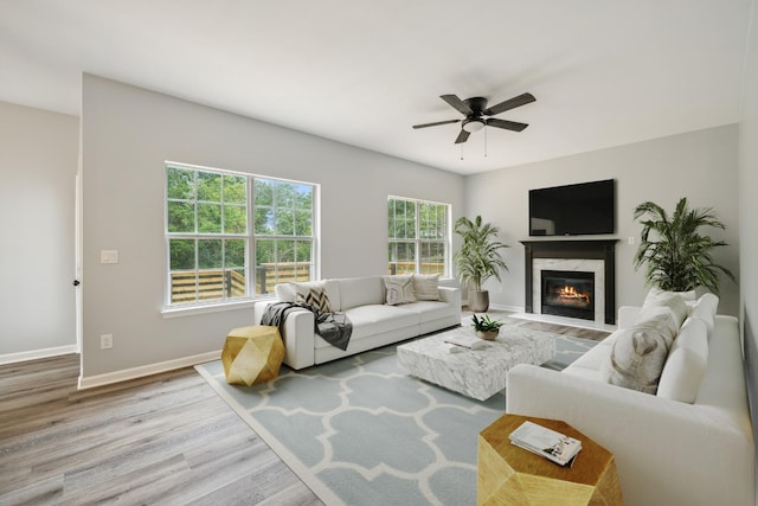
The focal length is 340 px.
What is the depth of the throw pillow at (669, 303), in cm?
227.0
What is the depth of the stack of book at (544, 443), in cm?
122.1
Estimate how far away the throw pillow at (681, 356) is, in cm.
130.1
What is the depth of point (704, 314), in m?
2.354
